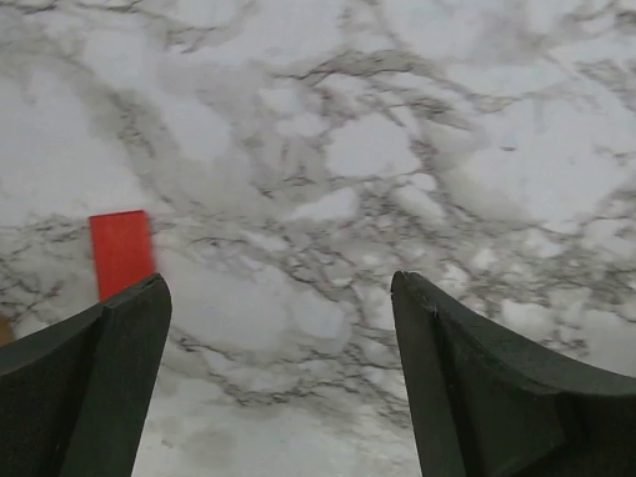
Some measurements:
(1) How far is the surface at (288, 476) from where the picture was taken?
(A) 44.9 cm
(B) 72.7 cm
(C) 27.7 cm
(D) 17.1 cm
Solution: (C)
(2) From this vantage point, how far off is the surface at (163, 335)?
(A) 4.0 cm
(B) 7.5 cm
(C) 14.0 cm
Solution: (C)
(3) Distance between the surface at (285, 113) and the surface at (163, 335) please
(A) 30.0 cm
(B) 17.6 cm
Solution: (B)
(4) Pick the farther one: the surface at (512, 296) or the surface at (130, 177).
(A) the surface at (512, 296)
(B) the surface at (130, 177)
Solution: (A)
